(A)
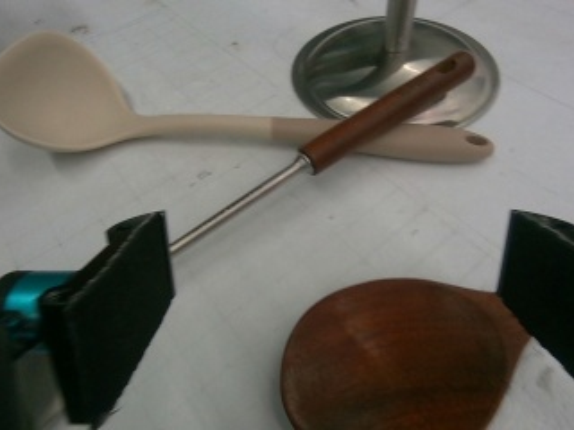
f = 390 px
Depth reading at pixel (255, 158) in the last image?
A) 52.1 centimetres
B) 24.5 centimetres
B) 24.5 centimetres
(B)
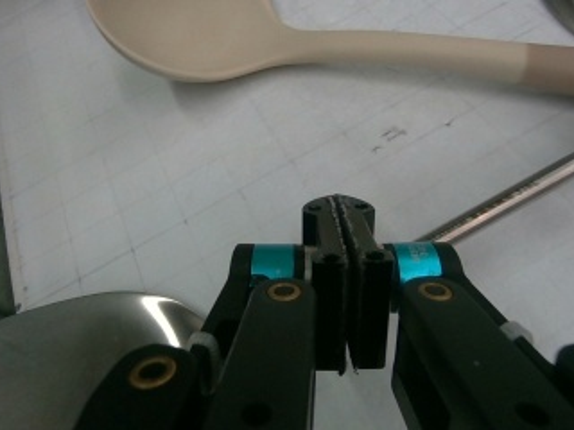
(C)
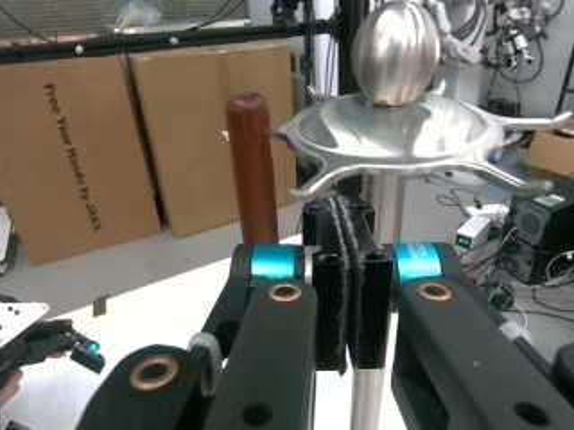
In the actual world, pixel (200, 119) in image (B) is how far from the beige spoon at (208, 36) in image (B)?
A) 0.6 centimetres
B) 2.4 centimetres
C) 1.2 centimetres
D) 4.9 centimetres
D) 4.9 centimetres
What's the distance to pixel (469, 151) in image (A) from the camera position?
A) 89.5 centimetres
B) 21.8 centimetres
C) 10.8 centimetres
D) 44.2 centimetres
B) 21.8 centimetres
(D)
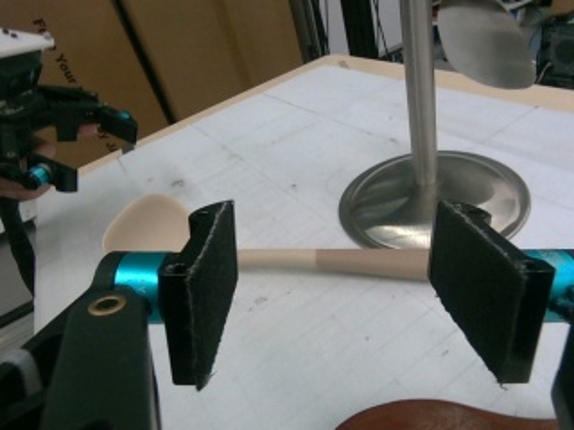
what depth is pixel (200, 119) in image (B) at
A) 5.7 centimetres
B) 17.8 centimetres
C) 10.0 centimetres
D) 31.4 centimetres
B) 17.8 centimetres
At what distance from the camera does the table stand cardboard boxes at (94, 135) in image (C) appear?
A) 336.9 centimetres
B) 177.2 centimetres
B) 177.2 centimetres
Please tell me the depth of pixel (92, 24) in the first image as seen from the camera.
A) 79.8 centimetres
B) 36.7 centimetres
B) 36.7 centimetres
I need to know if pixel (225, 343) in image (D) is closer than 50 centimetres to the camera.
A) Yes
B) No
A) Yes
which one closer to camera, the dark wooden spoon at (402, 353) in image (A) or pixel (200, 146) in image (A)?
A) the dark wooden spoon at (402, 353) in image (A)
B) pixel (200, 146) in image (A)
A) the dark wooden spoon at (402, 353) in image (A)
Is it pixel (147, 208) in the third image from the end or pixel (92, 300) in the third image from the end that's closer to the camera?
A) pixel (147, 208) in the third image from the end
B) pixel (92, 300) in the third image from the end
B) pixel (92, 300) in the third image from the end
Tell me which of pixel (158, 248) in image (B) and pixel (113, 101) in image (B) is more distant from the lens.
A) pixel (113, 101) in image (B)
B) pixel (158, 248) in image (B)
A) pixel (113, 101) in image (B)
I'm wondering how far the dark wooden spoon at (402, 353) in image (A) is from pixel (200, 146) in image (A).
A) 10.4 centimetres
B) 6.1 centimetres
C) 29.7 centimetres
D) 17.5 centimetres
D) 17.5 centimetres
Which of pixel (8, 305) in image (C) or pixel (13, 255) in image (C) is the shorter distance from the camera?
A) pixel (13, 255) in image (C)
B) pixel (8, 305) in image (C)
B) pixel (8, 305) in image (C)
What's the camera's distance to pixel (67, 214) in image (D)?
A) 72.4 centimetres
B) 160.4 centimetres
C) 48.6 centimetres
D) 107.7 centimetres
C) 48.6 centimetres
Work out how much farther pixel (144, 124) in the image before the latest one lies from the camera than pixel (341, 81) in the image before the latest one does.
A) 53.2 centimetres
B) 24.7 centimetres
A) 53.2 centimetres
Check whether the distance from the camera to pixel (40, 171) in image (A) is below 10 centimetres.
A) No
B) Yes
A) No
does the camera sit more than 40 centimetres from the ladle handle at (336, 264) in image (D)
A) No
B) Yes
A) No
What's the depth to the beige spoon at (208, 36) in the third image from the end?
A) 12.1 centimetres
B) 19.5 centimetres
B) 19.5 centimetres
